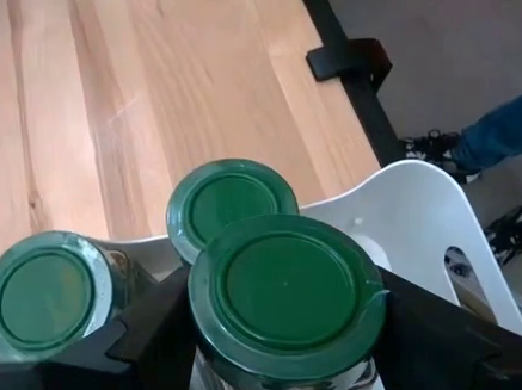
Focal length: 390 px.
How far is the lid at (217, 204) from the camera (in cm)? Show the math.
Actual size ≈ 4.0 cm
Opposite edges: (167, 228), (280, 175)
Apparent size = sqrt((280 - 167)^2 + (228 - 175)^2) = 125 px
Distance from the camera = focal length * actual size / apparent size = 390 * 4.0 / 125 = 12.5 cm
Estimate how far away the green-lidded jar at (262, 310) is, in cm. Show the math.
Actual size ≈ 4.1 cm
Opposite edges: (192, 310), (385, 310)
Apparent size = 385 - 192 = 193 px
Distance from the camera = focal length * actual size / apparent size = 390 * 4.1 / 193 = 8.3 cm
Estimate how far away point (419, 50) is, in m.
1.31
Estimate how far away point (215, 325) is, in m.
0.08
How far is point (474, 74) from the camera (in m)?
1.28
